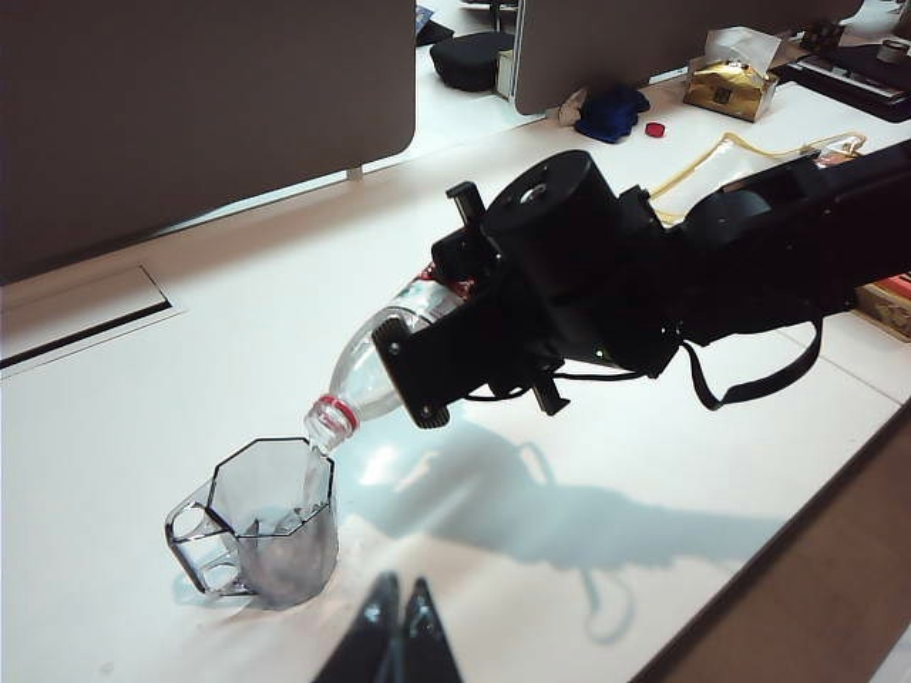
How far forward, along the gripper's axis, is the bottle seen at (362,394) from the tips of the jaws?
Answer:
Roughly 28.3 cm
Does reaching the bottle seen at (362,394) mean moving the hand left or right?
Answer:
Left
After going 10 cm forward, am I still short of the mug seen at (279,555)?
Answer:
Yes
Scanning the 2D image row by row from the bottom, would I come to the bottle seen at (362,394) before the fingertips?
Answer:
No
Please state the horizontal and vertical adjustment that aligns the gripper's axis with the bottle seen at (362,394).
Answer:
6.1 cm to the left and 15.2 cm down
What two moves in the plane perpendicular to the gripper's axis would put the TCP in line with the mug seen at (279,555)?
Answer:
11.3 cm to the left and 24.1 cm down
